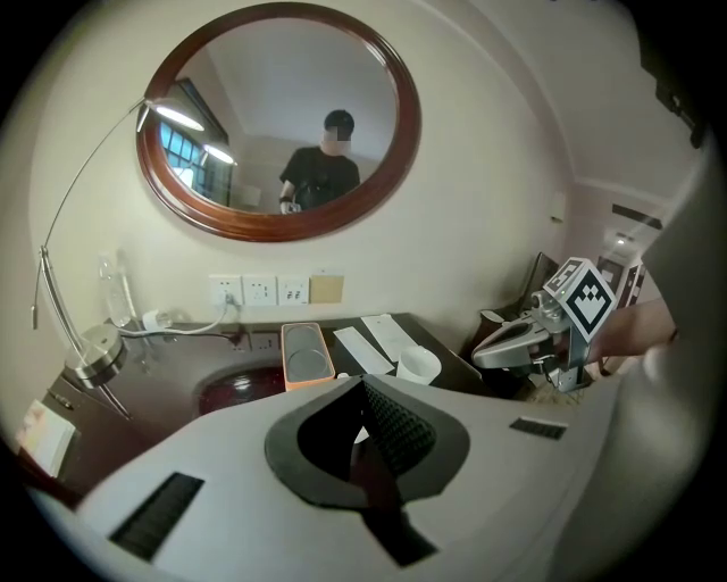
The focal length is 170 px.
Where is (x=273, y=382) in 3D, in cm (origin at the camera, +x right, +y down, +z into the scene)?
(-17.7, 19.5, 30.3)

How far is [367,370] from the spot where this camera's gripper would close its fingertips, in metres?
0.31

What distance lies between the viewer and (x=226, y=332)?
39.6 centimetres

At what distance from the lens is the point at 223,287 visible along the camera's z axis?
393 mm

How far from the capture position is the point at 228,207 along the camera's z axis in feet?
1.07

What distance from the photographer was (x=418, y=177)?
19.36 inches

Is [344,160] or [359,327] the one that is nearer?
[344,160]

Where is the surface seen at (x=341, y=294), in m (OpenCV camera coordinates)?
(-0.059, 0.025, 0.549)

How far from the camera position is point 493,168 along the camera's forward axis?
0.59 meters

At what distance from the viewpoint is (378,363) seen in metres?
0.41

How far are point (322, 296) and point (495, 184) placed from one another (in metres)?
0.96

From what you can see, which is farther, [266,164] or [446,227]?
[446,227]

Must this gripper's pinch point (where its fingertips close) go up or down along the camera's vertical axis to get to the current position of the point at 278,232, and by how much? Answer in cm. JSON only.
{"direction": "up", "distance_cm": 18.9}

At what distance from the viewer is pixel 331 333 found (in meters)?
0.49

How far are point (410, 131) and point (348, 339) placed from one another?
0.66 meters

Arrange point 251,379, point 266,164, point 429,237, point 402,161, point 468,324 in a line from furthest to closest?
1. point 468,324
2. point 429,237
3. point 402,161
4. point 266,164
5. point 251,379

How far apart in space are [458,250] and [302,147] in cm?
69.4

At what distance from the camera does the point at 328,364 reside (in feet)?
1.09

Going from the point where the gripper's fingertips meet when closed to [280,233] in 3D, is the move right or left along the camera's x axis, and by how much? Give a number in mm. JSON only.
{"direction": "left", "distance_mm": 204}

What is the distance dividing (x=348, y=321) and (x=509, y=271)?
3.909 ft

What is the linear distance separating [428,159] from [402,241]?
0.30m

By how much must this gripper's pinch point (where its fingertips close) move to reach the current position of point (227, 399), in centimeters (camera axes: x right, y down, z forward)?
(-25.3, 15.6, 12.8)

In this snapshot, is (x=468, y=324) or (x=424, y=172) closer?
(x=424, y=172)

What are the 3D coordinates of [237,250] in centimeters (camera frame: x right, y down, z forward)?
(-31.4, -9.5, 38.5)

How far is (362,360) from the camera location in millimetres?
407

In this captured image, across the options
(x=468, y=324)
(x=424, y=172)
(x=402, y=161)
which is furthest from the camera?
(x=468, y=324)

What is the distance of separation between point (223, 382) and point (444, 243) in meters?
0.81
